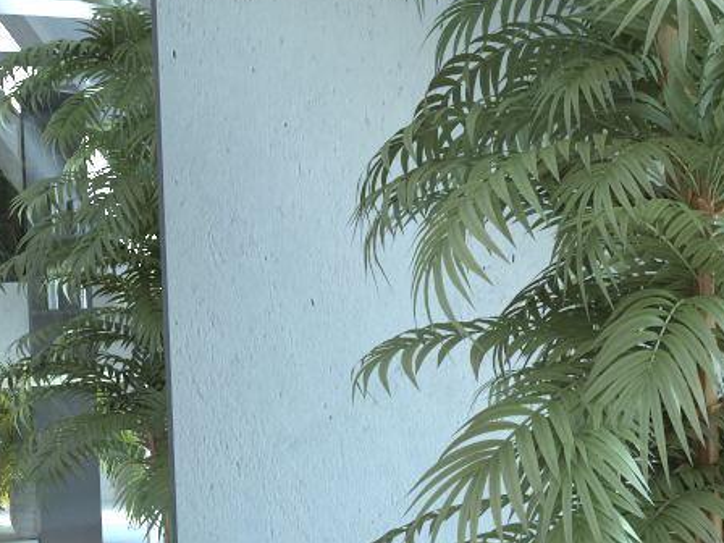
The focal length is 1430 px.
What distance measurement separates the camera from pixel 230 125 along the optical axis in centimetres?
268

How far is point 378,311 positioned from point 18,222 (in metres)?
0.72

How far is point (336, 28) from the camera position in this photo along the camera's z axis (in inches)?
110

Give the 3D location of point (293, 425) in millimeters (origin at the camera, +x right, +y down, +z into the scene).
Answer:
(-131, 295, 2721)

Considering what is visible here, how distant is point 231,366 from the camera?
267 cm

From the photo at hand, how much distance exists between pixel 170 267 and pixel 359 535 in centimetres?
64

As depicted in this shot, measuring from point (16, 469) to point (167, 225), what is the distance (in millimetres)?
513

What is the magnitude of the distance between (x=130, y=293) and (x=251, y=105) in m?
0.42

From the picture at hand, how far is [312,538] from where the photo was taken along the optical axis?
273cm

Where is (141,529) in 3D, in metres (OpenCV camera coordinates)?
(-0.40, 0.47, 2.60)

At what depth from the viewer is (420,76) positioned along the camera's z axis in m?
2.87

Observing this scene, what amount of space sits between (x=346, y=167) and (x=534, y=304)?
2.75ft

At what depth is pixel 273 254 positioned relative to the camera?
2.72 m

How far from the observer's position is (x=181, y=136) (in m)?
2.64

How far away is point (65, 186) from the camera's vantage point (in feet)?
8.40

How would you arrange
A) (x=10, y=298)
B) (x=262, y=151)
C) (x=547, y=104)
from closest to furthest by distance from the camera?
(x=547, y=104) < (x=10, y=298) < (x=262, y=151)

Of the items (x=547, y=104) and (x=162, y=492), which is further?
(x=162, y=492)

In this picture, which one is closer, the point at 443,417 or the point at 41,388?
the point at 41,388

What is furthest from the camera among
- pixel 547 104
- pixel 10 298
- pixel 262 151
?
pixel 262 151

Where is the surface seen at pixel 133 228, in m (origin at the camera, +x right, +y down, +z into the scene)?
(-0.42, -0.08, 2.61)

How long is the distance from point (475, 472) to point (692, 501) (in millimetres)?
294

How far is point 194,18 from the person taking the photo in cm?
266
